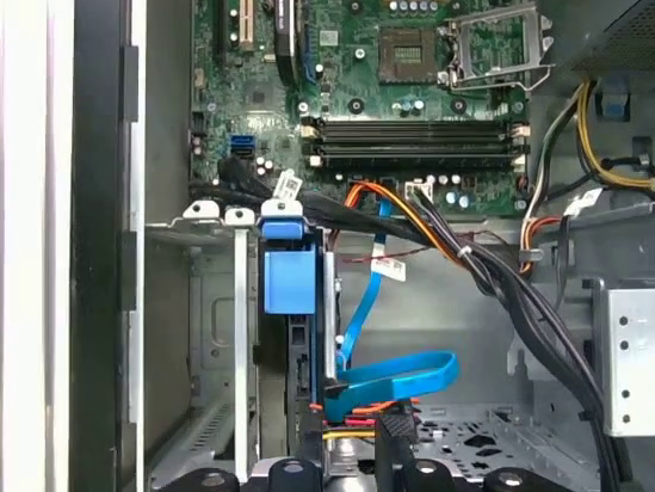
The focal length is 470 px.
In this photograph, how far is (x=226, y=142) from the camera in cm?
34.3

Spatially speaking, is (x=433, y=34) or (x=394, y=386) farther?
(x=433, y=34)

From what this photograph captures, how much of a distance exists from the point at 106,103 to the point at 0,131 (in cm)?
24.6

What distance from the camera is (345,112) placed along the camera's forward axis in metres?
0.347

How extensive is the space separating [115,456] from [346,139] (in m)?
0.244

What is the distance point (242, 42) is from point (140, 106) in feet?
0.557

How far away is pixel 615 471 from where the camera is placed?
0.212 meters

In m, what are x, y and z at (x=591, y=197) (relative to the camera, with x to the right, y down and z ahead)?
(0.150, -0.027, 0.270)

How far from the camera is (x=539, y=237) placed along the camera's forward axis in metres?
0.319

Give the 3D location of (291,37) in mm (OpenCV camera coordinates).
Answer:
(-21, -123, 281)

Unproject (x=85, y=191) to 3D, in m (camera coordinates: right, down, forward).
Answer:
(-0.095, -0.021, 0.183)

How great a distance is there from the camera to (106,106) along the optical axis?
18.5cm

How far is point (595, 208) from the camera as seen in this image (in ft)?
0.872

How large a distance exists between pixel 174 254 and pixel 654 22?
0.312 m

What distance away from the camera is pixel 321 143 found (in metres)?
0.337

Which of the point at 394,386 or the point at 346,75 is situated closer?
the point at 394,386

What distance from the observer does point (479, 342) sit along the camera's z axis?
35.7 cm

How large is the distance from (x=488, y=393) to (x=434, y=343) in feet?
0.182

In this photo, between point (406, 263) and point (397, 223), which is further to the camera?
point (406, 263)

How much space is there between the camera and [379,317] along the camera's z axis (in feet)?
1.171

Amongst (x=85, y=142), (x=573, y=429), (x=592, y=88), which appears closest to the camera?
(x=85, y=142)

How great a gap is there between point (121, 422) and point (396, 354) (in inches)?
8.63

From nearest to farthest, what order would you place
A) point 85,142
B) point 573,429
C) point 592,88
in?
1. point 85,142
2. point 573,429
3. point 592,88
